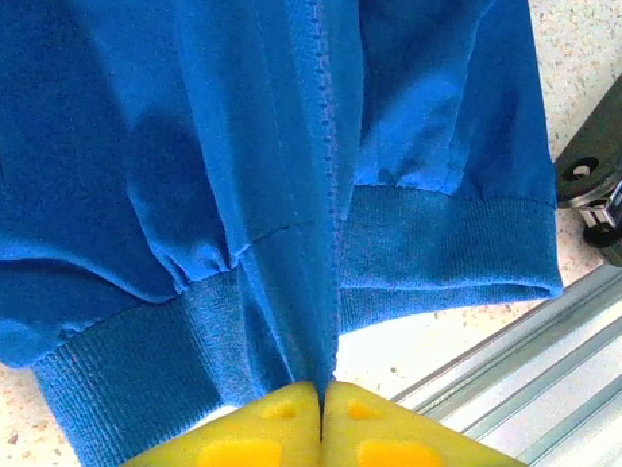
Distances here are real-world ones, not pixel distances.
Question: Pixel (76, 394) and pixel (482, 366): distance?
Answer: 7.4 inches

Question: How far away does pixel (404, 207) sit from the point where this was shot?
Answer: 8.8 inches

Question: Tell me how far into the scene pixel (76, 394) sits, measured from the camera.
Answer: 6.4 inches

